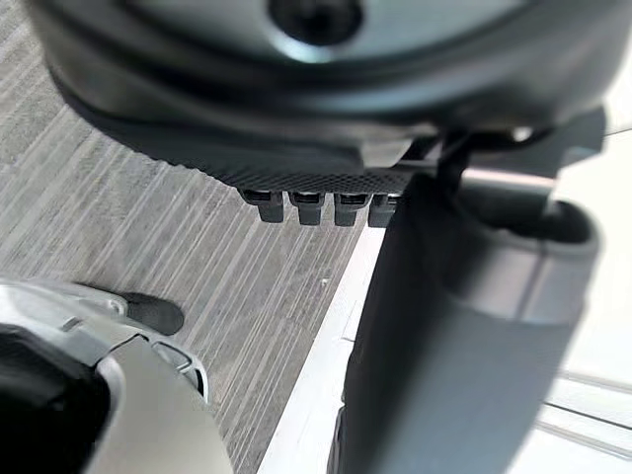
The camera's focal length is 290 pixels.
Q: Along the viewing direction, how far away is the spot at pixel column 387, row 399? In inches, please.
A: 2.1 in
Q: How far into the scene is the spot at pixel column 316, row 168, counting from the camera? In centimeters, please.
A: 6.4 cm
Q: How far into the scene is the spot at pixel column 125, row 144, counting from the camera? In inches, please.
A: 2.4 in
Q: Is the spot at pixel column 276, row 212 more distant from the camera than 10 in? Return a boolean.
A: false
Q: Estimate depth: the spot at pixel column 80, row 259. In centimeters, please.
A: 49.5 cm
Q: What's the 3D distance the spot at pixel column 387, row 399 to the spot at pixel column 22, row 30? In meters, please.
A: 0.759 m
